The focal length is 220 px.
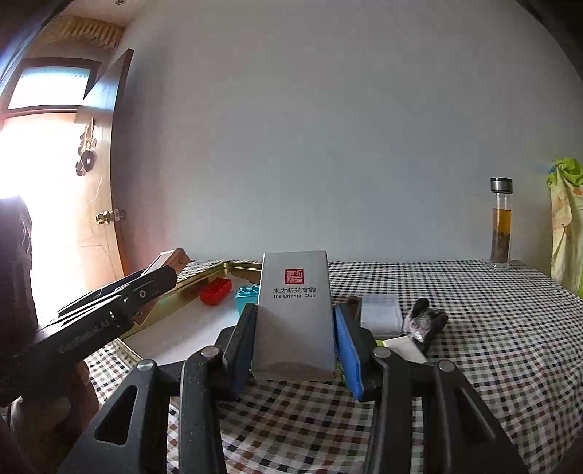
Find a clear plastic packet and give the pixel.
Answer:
(381,315)

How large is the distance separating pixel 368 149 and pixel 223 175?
423mm

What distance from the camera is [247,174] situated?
0.61m

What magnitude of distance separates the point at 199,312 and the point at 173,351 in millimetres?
103

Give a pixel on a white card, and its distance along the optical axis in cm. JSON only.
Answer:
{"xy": [403, 348], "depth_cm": 18.4}

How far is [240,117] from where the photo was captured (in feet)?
1.88

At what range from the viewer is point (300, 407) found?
0.15 m

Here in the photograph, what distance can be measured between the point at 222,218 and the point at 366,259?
1.454 feet

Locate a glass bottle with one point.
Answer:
(501, 224)

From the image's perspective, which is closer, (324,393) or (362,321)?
(324,393)

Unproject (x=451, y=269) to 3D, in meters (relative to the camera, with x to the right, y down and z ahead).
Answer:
(0.357, 0.043, 0.414)

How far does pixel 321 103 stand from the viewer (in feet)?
1.60

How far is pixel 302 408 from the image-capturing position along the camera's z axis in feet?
0.50

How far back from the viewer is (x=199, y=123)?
2.046ft

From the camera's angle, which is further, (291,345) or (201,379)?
(291,345)

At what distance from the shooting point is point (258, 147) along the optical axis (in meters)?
0.58

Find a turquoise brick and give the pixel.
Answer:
(247, 297)

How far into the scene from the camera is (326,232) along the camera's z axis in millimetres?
569

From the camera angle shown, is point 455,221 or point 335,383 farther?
point 455,221

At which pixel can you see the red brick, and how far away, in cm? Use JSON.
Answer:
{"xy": [216, 290], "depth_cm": 35.4}

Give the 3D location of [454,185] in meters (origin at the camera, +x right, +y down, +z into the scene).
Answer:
(0.392, -0.158, 0.426)

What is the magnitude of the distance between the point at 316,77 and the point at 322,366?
644mm
